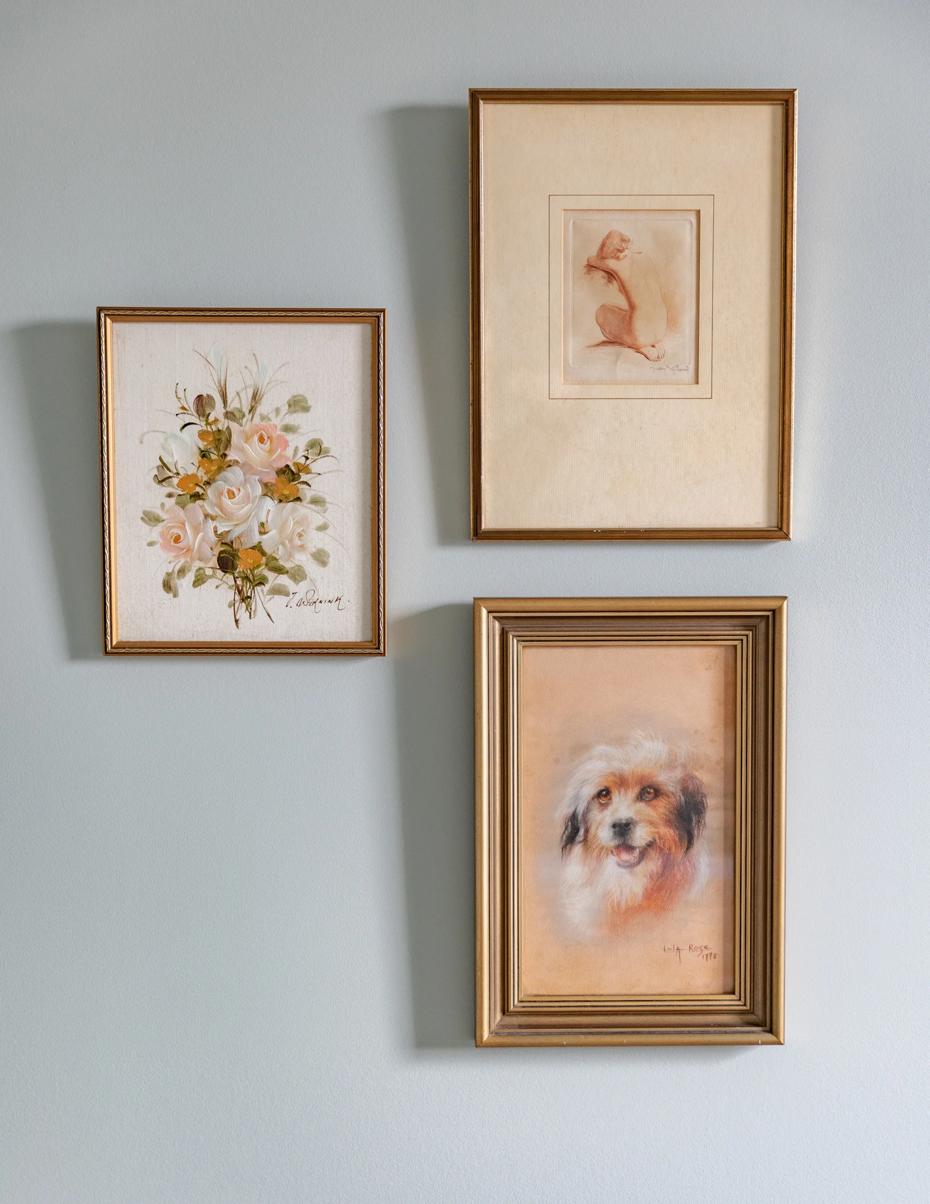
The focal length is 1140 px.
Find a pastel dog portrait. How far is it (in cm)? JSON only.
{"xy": [626, 818], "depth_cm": 92.7}
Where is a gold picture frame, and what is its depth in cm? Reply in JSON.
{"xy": [521, 821], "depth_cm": 92.5}
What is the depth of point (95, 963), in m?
0.93
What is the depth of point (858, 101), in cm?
92.4
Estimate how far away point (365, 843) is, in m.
0.93
